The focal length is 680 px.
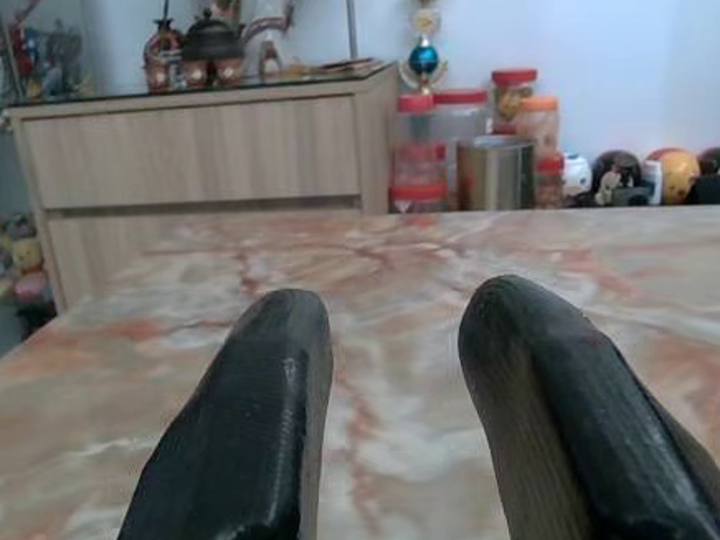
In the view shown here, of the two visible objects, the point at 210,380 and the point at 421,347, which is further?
the point at 421,347

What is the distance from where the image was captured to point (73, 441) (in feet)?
1.369

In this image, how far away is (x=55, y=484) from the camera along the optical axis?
0.376 m

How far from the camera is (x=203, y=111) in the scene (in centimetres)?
100.4

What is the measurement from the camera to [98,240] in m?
1.121

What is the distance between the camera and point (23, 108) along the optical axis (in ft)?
3.445

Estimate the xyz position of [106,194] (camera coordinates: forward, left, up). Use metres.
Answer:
(1.082, 0.412, 0.123)

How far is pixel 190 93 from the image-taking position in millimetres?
1003

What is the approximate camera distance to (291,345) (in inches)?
3.12

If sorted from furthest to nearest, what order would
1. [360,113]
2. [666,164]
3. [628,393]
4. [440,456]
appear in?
[666,164], [360,113], [440,456], [628,393]

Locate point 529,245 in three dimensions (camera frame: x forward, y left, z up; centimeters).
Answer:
(72.9, -18.3, 2.6)

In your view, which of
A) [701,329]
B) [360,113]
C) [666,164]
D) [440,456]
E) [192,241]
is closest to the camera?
[440,456]

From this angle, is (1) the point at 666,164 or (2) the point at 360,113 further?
(1) the point at 666,164

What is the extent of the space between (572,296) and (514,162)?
2.213 feet

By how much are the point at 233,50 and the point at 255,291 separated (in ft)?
1.876

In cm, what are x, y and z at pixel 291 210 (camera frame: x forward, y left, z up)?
(104.1, 10.7, 9.1)

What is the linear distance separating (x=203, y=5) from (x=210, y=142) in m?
0.376

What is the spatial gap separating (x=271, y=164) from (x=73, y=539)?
2.444 ft

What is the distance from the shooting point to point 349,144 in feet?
3.247

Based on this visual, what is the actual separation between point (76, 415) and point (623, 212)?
667mm

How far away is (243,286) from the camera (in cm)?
66.1

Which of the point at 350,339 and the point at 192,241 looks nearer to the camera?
the point at 350,339

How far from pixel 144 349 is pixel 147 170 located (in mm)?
587
